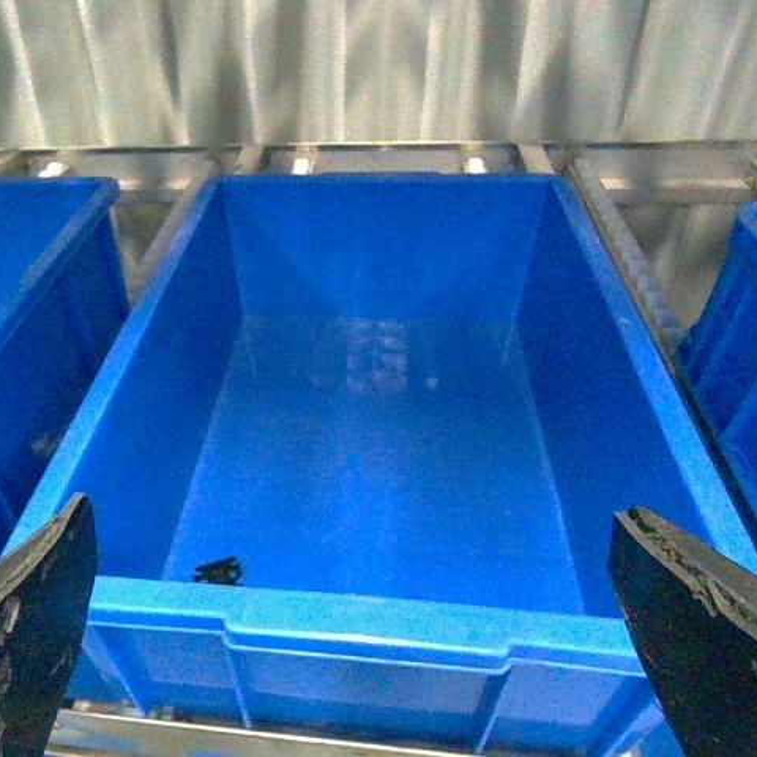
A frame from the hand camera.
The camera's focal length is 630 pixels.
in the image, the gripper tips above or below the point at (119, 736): above
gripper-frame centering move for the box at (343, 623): right: 0.011 m; down: 0.150 m
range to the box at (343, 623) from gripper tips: 0.182 m
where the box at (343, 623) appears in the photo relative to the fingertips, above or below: below
